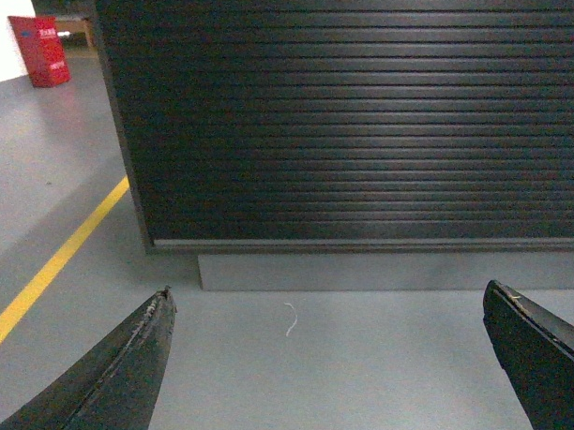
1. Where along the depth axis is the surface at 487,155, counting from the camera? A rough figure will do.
around 70 cm
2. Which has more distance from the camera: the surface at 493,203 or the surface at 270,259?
the surface at 270,259
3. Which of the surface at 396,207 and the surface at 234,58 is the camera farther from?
the surface at 396,207
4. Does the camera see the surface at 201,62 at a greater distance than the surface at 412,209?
no
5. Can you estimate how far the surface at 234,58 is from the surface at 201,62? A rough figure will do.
around 6 cm
